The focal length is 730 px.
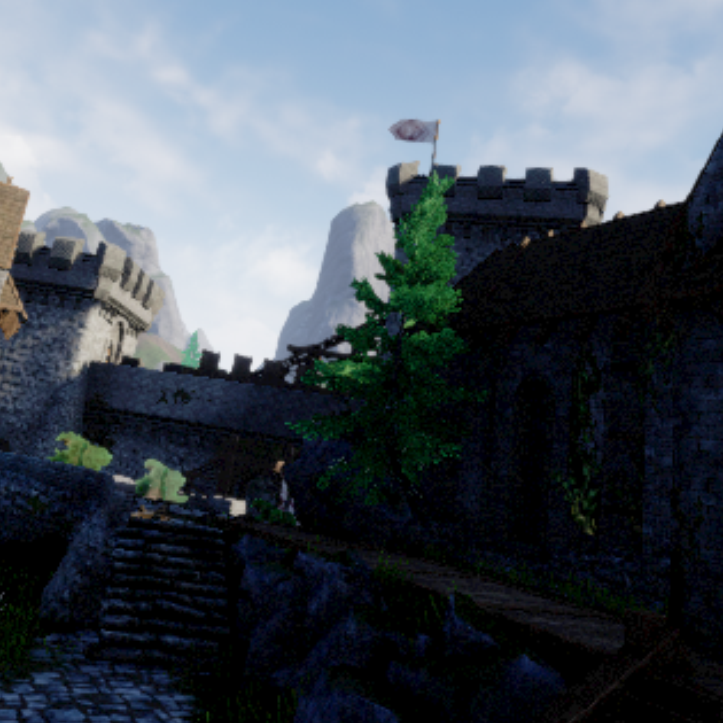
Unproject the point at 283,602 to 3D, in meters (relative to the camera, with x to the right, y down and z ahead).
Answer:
(-1.32, 3.77, 12.99)

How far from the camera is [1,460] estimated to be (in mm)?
20198

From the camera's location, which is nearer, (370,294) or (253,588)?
(253,588)

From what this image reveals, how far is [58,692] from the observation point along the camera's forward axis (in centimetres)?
1130

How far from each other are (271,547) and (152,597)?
3.09 metres

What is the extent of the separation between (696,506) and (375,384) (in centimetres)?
938

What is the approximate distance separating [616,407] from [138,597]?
10.5m

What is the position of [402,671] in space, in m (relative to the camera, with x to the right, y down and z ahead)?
(0.46, 3.52, 9.59)

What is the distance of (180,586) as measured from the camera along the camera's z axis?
15.0m

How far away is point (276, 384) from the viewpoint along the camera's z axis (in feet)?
143

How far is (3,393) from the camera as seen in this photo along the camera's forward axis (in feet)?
140

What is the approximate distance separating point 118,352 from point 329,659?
4219cm

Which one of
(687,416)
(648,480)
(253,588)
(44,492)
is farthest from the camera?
(44,492)

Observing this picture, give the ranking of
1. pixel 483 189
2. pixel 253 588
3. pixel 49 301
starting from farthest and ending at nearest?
pixel 49 301
pixel 483 189
pixel 253 588

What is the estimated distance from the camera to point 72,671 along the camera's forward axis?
40.4ft

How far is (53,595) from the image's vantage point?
15.2 meters

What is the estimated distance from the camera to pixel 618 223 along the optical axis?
1942cm

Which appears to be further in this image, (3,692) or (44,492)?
(44,492)

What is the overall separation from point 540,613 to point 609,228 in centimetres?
1137

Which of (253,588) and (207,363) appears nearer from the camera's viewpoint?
(253,588)

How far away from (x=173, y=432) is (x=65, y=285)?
35.4ft

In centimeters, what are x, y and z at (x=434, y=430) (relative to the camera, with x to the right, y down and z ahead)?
(194, 164, 2065)

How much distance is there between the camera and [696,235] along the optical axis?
1204 centimetres
